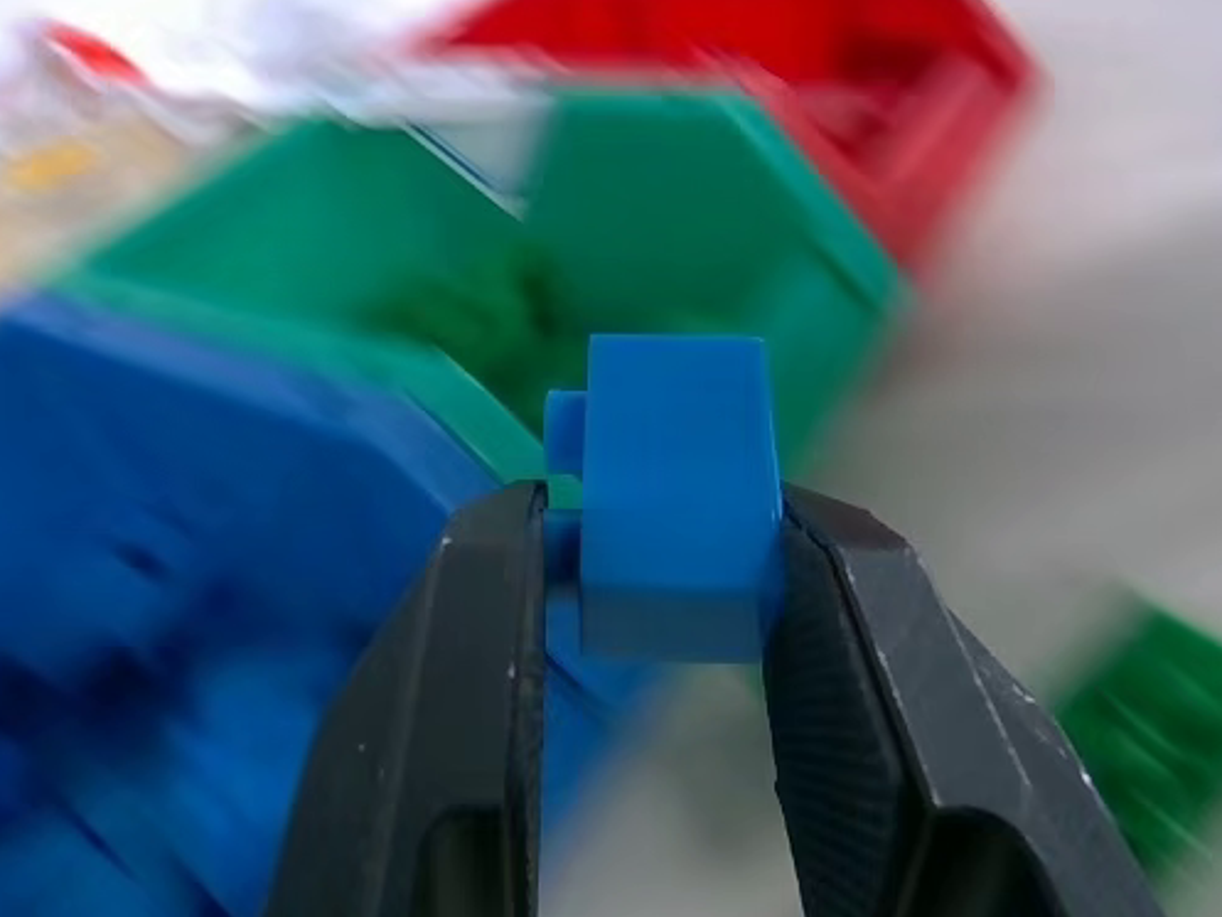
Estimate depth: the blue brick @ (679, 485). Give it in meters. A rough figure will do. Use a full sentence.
The depth of the blue brick @ (679, 485) is 0.09 m.
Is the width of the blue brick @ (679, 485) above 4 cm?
Nope
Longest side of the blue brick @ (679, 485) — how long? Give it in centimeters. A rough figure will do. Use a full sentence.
Taking its longest dimension, the blue brick @ (679, 485) measures about 3 cm.
